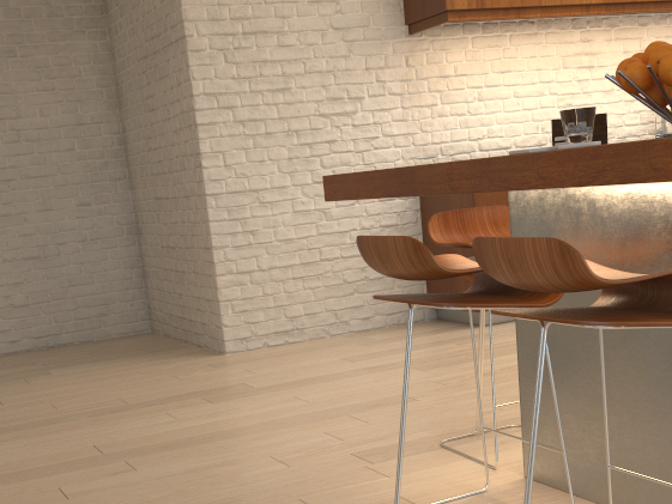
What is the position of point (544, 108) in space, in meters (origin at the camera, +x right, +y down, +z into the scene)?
(1.29, -0.87, 6.78)

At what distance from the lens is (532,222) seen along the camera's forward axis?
2.87m

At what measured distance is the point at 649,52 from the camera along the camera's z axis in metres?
2.56

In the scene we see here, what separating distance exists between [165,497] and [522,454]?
3.73 ft

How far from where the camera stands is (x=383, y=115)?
20.7 feet

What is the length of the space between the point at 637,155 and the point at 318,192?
429 centimetres

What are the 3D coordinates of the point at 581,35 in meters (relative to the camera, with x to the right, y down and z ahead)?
(1.52, -1.31, 6.88)

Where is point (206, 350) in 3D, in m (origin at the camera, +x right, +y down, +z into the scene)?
(-0.77, 0.58, 6.18)

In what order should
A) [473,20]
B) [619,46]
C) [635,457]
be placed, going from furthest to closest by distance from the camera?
[619,46] → [473,20] → [635,457]

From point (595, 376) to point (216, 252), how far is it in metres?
3.48

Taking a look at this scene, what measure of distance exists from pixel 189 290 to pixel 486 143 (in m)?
2.02

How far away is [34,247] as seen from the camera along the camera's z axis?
697cm

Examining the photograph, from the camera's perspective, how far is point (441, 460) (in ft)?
10.8

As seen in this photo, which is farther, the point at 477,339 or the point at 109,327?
the point at 109,327

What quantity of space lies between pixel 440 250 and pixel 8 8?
3124mm

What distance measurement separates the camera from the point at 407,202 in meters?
6.39

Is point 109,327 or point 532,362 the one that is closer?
point 532,362

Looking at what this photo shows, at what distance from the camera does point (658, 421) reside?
248 centimetres

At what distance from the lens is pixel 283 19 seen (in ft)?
19.8

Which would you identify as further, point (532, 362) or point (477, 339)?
point (477, 339)

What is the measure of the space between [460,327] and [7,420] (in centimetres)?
264

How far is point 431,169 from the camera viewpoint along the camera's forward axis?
2.53 meters

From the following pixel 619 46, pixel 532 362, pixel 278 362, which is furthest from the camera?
pixel 619 46
